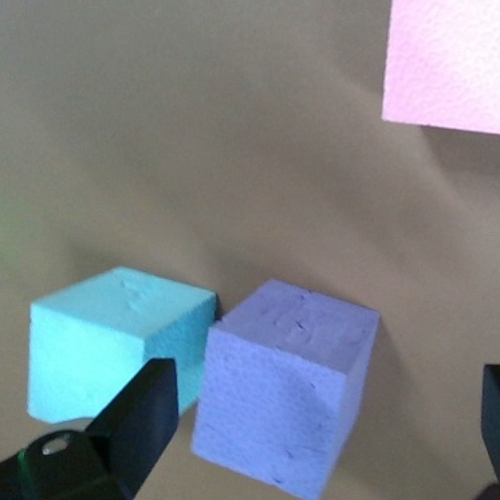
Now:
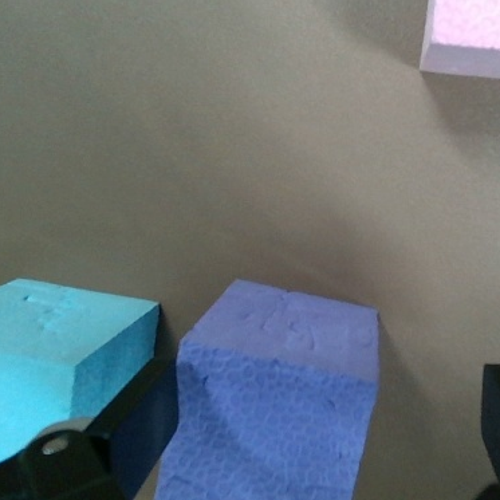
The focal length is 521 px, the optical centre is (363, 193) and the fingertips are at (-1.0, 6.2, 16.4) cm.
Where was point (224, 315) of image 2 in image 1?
[249, 310]
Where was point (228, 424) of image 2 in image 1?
[241, 391]
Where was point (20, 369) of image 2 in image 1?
[111, 338]
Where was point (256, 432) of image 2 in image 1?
[260, 399]
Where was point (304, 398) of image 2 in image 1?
[293, 380]
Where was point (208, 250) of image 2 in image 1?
[253, 254]
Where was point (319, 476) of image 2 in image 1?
[304, 438]
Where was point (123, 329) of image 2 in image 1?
[184, 313]
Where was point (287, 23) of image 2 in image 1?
[304, 78]
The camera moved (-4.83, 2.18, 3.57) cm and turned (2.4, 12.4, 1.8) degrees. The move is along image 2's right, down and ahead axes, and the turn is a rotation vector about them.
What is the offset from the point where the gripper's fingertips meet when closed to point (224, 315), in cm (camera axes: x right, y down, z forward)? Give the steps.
Match in image 1: (249, 310)
Lens distortion: small
Without the rotation = (249, 310) rotated by (-2.4, -12.4, -1.8) degrees = (125, 349)
Disparity in x = 125 - 224 = -99 px
Pixels from centre = 125 - 363 = -238 px
Depth = (focal length × move right - pixels from centre × move ahead) / disparity = (521 × (-4.83) - (-238) × 3.57) / (-99) = (-2516.43 - (-849.66)) / (-99) = -1666.77 / (-99) = 16.8 cm
Right of the camera = (x - centre x) × depth / focal length = (224 - 363) × 16.8 / 521 = -4.5 cm
Down from the camera = (y - centre y) × depth / focal length = (315 - 193) × 16.8 / 521 = 3.9 cm
Offset = (right, down, depth) - fingertips = (-4.5, 3.9, 16.8) - (-1.0, 6.2, 16.4) = (-3.5, -2.3, 0.4) cm
If I closed now, would that point be between the fingertips? no
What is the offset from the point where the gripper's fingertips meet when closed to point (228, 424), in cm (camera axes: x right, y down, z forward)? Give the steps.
Match in image 1: (241, 391)
Lens distortion: small
Without the rotation = (241, 391) rotated by (-2.4, -12.4, -1.8) degrees = (118, 439)
Disparity in x = 118 - 228 = -110 px
Pixels from centre = 118 - 363 = -245 px
Depth = (focal length × move right - pixels from centre × move ahead) / disparity = (521 × (-4.83) - (-245) × 3.57) / (-110) = (-2516.43 - (-874.65)) / (-110) = -1641.78 / (-110) = 14.9 cm
Right of the camera = (x - centre x) × depth / focal length = (228 - 363) × 14.9 / 521 = -3.9 cm
Down from the camera = (y - centre y) × depth / focal length = (424 - 193) × 14.9 / 521 = 6.6 cm
Offset = (right, down, depth) - fingertips = (-3.9, 6.6, 14.9) - (-1.0, 6.2, 16.4) = (-2.9, 0.4, -1.5) cm
If I closed now, would that point be between the fingertips? maybe
